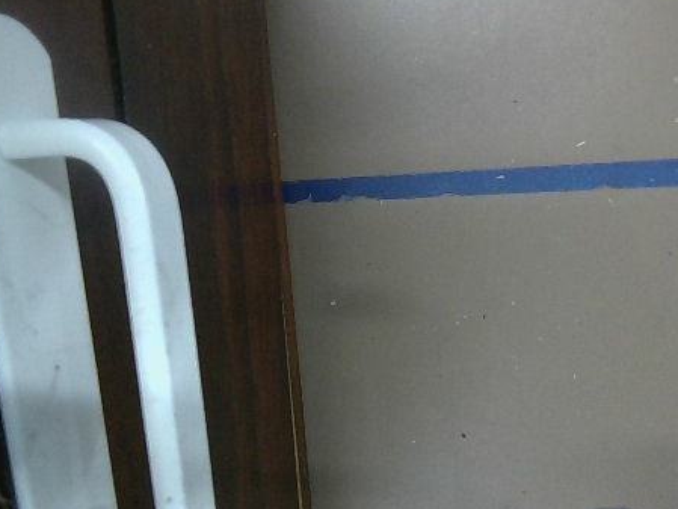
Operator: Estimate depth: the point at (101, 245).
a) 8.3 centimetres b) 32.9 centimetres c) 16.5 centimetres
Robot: c)
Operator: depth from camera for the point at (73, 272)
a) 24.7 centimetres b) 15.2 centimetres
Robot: b)
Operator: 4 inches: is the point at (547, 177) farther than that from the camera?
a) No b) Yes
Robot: b)
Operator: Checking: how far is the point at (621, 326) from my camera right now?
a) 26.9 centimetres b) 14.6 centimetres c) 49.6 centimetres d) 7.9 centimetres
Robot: a)
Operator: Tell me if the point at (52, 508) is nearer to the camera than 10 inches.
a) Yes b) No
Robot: a)
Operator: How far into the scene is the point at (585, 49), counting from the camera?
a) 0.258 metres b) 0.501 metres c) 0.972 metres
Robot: a)
